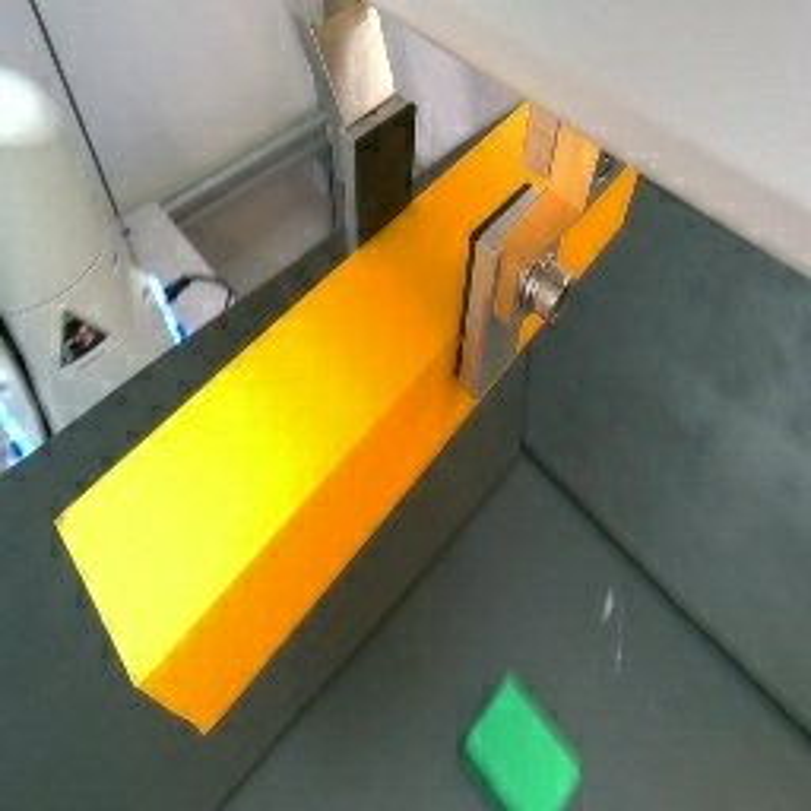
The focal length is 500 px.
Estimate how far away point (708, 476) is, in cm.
35.8
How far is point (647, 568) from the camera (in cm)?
39.7
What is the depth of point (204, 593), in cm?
10.5
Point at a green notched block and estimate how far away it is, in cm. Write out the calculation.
Location: (517, 752)
Opposite edges: (486, 780), (552, 731)
Apparent size = sqrt((552 - 486)^2 + (780 - 731)^2) = 82 px
True size: about 4.9 cm
Depth = focal length * true size / apparent size = 500 * 4.9 / 82 = 29.9 cm
